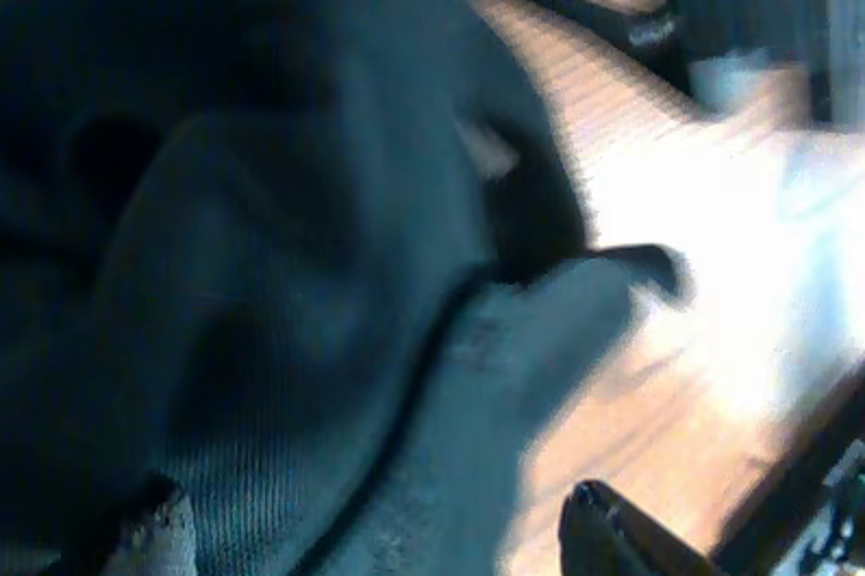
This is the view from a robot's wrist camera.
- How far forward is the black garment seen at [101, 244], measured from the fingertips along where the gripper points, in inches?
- I'd say 2.8 in.
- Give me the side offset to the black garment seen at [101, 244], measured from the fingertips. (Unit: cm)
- Roughly 6.1 cm to the left for the black garment seen at [101, 244].
